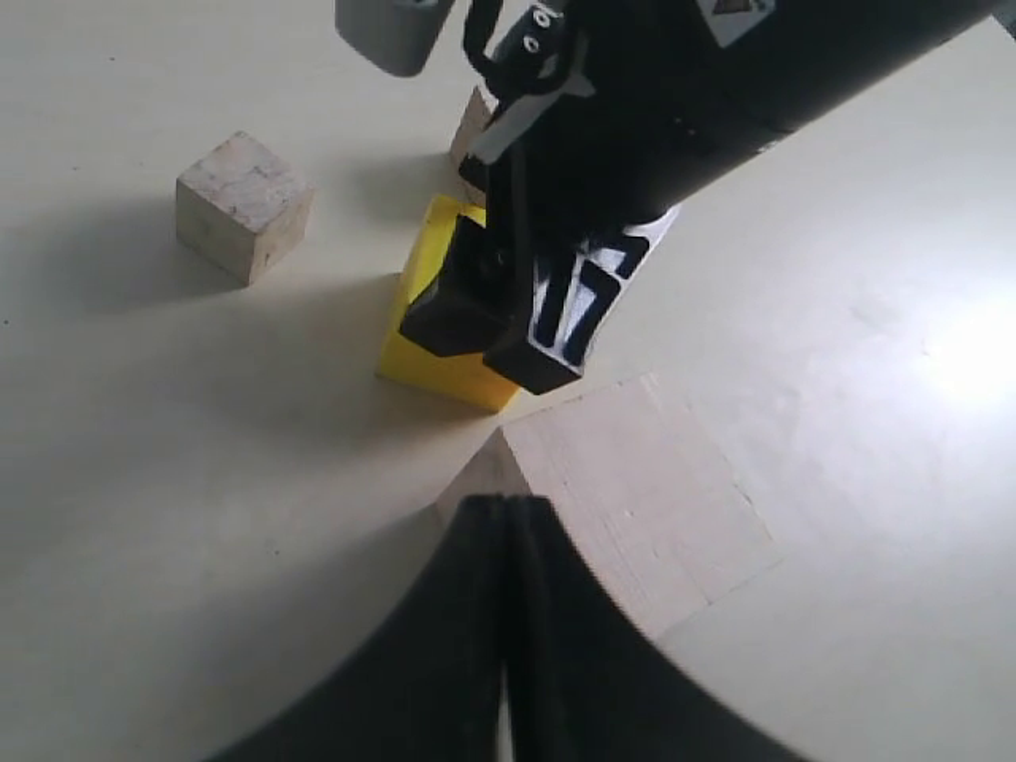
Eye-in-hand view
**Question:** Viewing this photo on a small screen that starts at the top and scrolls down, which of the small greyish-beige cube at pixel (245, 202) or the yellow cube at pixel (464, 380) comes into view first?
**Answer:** The small greyish-beige cube

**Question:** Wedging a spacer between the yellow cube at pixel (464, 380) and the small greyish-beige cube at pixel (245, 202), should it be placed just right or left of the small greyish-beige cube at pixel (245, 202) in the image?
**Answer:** Right

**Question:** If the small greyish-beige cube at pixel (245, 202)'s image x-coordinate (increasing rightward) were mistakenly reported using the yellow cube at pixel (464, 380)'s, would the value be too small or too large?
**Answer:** Too large

